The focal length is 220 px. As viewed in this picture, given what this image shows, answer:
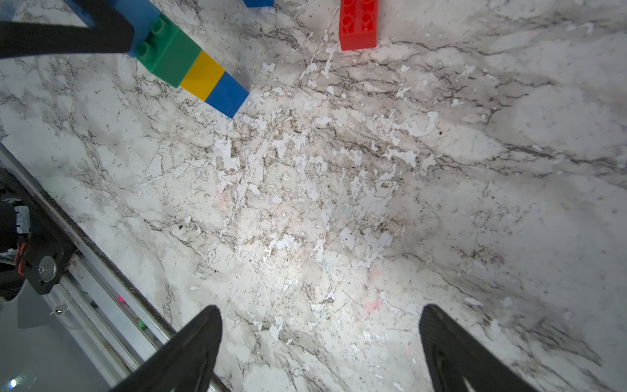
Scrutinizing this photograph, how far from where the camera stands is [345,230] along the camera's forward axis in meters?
0.194

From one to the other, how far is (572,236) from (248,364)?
28.0 centimetres

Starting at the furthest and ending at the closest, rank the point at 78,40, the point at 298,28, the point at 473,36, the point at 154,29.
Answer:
1. the point at 298,28
2. the point at 473,36
3. the point at 154,29
4. the point at 78,40

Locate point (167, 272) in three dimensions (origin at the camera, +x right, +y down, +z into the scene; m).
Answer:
(-0.163, 0.081, 0.243)

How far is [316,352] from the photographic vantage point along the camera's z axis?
0.637ft

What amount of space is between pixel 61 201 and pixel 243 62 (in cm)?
30.7

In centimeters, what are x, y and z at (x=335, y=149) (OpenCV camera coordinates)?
(1.9, -3.9, 20.1)

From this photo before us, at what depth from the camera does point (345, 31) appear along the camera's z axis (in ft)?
0.609

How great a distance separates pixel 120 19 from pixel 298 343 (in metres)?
0.244

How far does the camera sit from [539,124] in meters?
0.162

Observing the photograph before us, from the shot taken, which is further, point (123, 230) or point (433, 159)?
point (123, 230)

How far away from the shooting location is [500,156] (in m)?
0.168

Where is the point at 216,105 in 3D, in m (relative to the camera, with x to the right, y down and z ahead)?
(-0.091, -0.077, 0.204)

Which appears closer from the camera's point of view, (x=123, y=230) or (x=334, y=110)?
(x=334, y=110)

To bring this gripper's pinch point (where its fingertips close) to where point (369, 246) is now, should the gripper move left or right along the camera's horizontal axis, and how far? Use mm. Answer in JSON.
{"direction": "right", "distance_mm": 46}

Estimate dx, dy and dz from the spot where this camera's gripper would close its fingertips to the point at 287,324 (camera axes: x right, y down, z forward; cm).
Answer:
(-2.6, 6.1, 10.8)

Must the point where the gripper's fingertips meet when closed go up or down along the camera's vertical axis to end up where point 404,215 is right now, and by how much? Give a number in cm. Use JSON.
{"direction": "up", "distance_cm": 3.5}

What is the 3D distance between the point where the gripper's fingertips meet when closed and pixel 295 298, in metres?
0.115

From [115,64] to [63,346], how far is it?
1.087 ft

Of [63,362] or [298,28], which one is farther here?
[63,362]

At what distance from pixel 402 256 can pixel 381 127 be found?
4.05 inches

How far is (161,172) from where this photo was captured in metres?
0.253

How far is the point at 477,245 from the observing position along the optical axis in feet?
0.550

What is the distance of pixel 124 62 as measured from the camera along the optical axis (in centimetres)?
28.0

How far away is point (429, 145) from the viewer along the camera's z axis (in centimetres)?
18.1

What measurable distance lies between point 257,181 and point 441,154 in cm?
16.6

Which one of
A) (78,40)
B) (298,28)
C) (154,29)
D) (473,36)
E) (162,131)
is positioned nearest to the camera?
(78,40)
